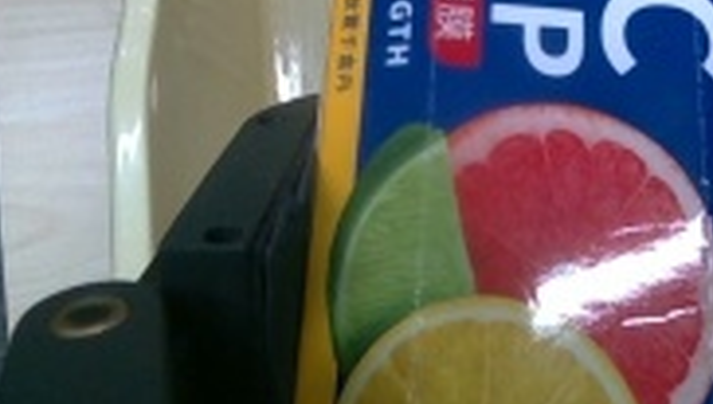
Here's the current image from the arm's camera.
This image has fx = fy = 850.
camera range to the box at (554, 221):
8.4 cm
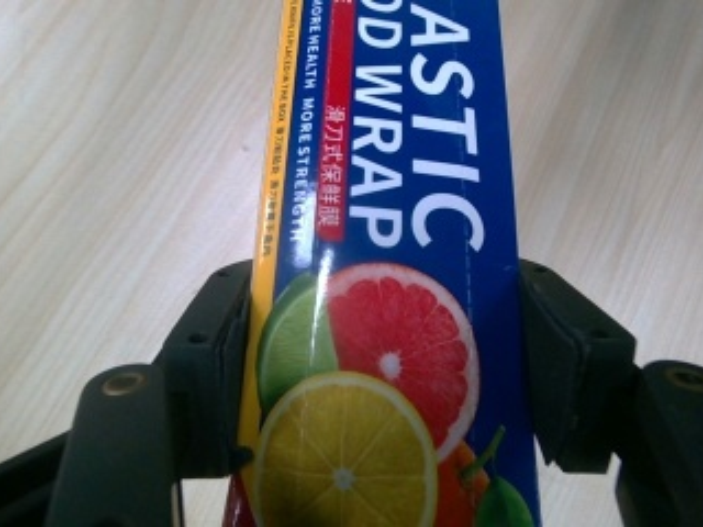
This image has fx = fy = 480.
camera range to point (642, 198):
28.2 cm
